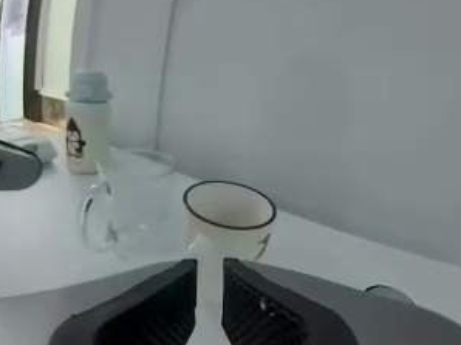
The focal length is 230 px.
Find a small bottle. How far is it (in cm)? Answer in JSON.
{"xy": [88, 107], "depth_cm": 36.9}
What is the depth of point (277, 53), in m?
0.443
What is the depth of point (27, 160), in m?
0.132
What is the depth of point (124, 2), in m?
0.583
